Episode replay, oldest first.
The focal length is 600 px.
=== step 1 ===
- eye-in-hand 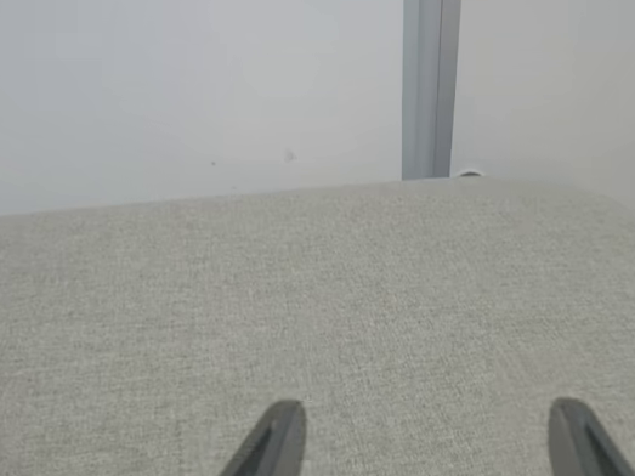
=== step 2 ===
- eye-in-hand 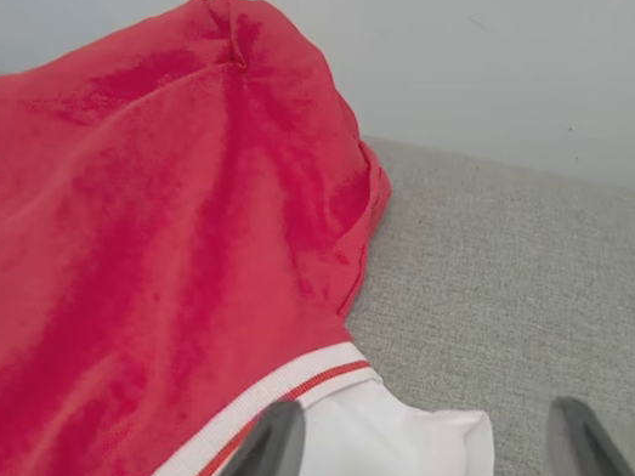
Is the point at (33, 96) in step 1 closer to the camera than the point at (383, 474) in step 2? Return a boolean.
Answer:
False
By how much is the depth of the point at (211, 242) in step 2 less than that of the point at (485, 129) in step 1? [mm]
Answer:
360
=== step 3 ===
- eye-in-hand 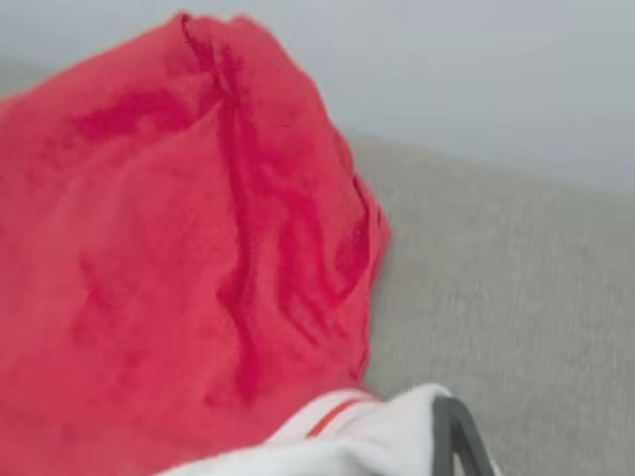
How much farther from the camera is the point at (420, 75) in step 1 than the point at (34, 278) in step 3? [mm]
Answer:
323
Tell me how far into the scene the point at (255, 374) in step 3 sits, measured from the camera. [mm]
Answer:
213
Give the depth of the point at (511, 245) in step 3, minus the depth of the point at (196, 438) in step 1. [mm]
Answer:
64
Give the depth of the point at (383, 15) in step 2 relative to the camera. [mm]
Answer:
453
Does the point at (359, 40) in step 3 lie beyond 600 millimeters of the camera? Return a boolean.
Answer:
False
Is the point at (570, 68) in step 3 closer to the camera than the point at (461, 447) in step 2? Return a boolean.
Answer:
False
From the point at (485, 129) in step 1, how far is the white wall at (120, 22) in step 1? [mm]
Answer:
339
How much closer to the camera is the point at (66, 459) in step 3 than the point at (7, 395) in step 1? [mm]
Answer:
40
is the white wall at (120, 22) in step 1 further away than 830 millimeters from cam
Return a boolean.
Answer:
False
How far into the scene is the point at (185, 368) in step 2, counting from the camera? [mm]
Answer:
209
